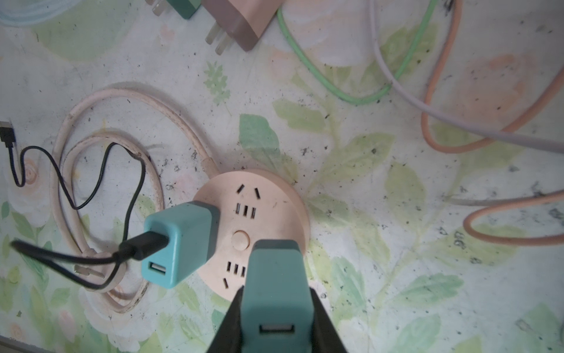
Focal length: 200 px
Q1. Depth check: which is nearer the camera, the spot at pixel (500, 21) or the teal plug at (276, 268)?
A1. the teal plug at (276, 268)

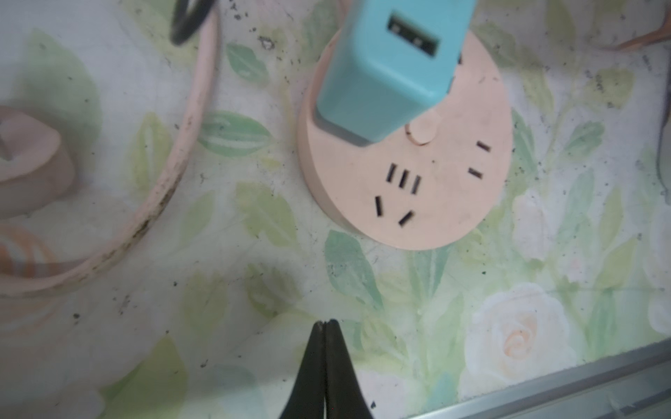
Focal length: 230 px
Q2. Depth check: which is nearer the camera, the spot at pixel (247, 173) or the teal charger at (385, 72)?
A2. the teal charger at (385, 72)

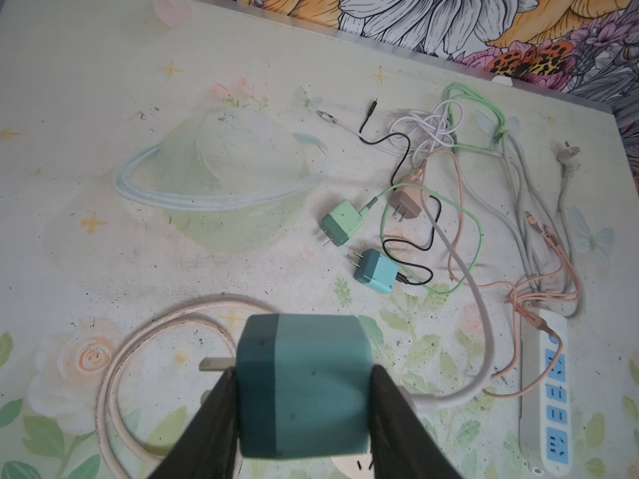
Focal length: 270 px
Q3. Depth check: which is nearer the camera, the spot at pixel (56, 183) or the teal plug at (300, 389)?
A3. the teal plug at (300, 389)

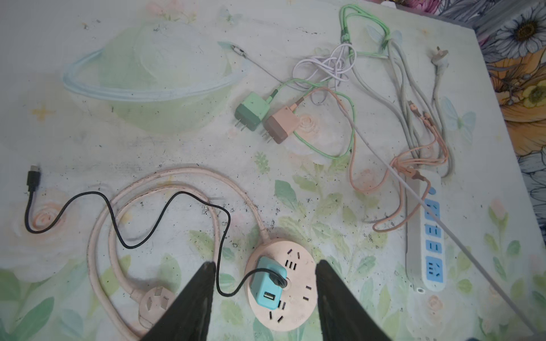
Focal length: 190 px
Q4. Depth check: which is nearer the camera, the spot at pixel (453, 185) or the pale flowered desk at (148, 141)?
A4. the pale flowered desk at (148, 141)

